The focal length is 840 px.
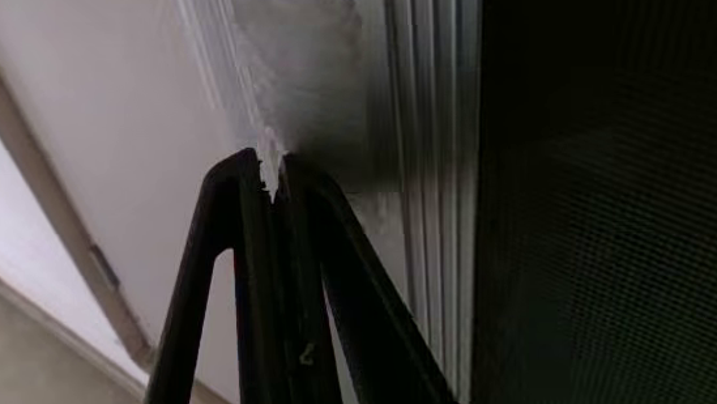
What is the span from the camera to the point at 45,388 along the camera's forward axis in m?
1.531

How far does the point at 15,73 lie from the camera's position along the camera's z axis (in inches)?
33.53

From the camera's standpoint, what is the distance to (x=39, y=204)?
1035 mm

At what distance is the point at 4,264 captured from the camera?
1471 millimetres

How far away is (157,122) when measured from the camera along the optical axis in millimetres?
725

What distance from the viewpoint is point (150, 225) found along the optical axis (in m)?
0.930

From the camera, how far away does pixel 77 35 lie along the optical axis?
0.701 meters

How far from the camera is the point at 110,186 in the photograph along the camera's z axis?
918 millimetres
